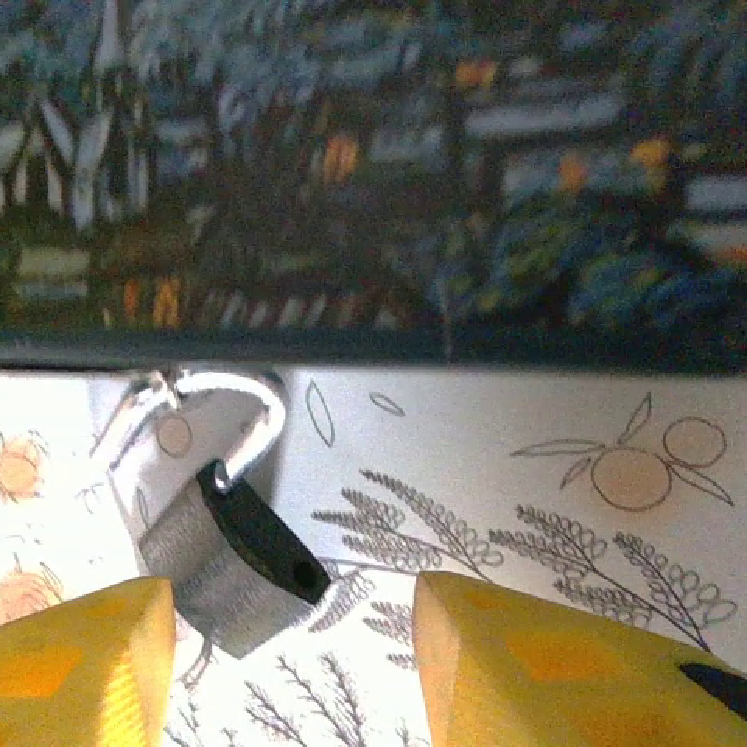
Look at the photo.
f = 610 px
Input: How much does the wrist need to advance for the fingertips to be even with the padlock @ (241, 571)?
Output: 16 mm.
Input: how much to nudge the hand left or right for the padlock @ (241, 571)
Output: Left by 9 mm.
